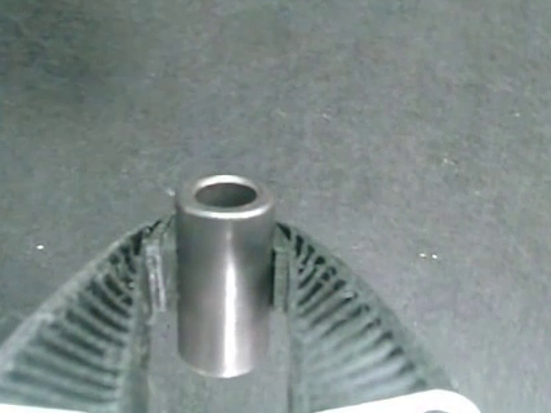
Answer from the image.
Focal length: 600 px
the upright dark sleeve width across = 0.020 meters
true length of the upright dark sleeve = 0.043 meters
